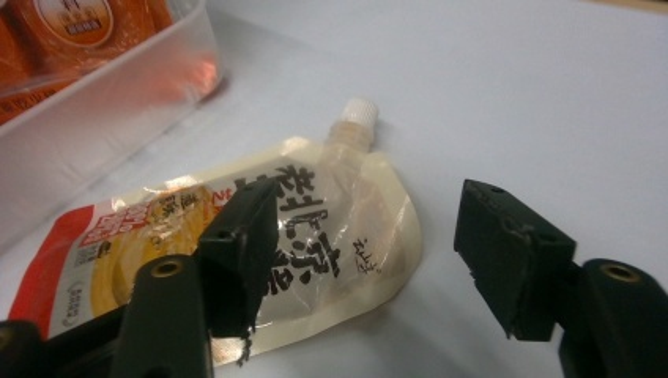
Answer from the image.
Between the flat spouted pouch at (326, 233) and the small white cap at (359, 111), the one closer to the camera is the flat spouted pouch.
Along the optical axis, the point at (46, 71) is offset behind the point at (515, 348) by 84 mm.
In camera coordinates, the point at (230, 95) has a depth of 216 mm.
